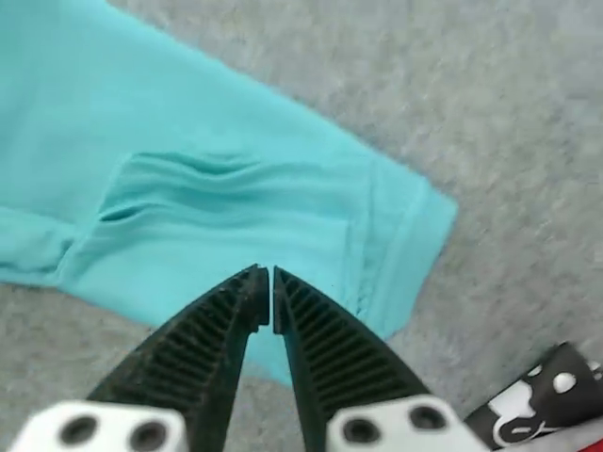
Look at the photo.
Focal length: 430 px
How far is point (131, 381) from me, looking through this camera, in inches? roughly 3.4 inches
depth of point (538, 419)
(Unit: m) roughly 0.217 metres
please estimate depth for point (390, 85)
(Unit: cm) roughly 19.4 centimetres
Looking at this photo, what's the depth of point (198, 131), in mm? roughly 191 millimetres
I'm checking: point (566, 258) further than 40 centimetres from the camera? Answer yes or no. no
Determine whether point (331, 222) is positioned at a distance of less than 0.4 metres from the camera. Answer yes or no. yes
